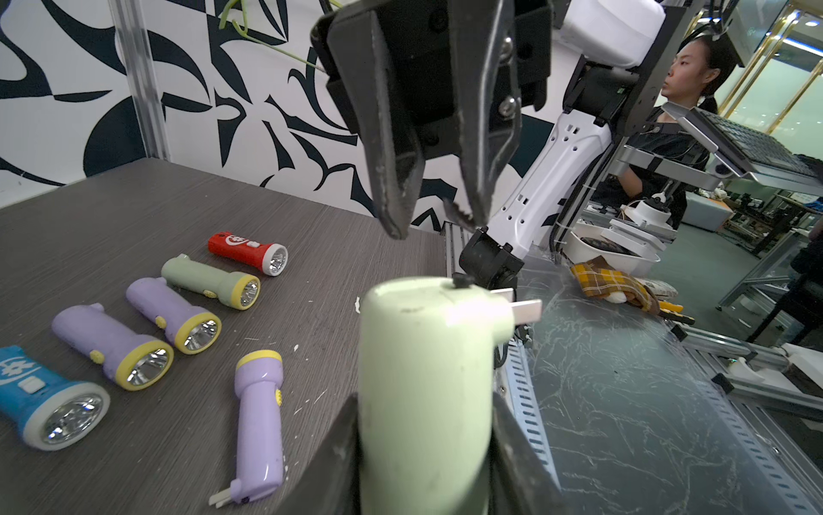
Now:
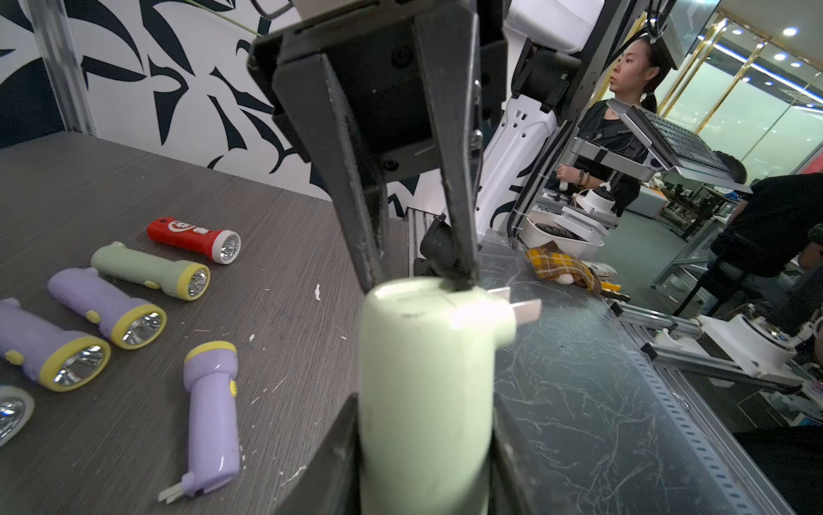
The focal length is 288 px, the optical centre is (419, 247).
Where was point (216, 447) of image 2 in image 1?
[261, 455]
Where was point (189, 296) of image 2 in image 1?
[241, 305]
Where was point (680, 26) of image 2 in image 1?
[748, 20]
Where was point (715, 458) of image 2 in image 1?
out of view
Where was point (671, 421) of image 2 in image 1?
[757, 468]
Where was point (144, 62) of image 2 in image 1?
[211, 95]
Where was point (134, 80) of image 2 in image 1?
[202, 111]
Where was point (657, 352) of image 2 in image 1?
[733, 384]
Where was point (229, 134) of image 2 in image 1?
[279, 155]
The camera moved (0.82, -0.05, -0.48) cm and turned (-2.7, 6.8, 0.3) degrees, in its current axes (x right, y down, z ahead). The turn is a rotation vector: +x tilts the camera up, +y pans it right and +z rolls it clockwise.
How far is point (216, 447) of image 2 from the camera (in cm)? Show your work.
In image 1: (261, 455)
Lens distortion: small, but non-square pixels can throw off triangulation
Depth by eye: about 24.8 cm
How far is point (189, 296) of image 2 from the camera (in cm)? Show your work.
In image 1: (241, 305)
Lens distortion: small
With the camera's turn undone = (241, 305) rotated by (2.7, -6.8, -0.3) degrees = (192, 296)
Disparity in x = 192 - 189 = 3 px, too small to triangulate
Depth by eye: about 36.9 cm
